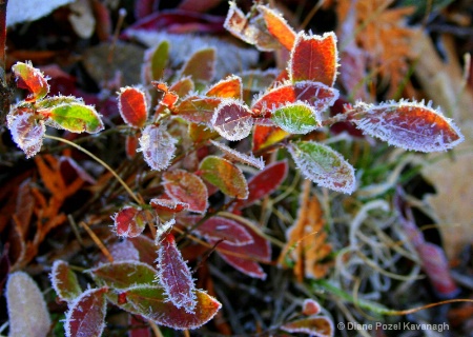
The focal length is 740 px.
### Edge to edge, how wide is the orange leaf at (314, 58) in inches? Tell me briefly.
Around 0.5 in across.

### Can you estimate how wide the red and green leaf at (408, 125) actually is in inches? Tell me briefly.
Looks like 0.4 in.

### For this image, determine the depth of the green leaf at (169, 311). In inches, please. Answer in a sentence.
The camera is 7.4 in from the green leaf at (169, 311).

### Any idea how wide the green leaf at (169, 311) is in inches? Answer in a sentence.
I'd put it at 0.4 in.

